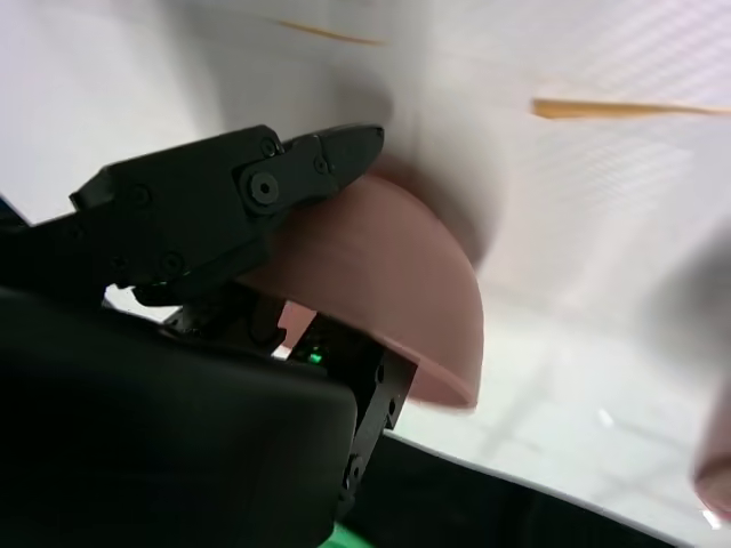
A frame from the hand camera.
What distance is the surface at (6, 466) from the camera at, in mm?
Around 49mm.

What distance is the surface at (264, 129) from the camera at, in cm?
9.4cm.

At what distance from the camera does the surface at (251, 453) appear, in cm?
It's roughly 6.9cm from the lens.

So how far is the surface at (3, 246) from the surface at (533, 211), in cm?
The distance is about 15.6cm.

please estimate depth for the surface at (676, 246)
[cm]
Close to 15.5cm.

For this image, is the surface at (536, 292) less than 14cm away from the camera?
no

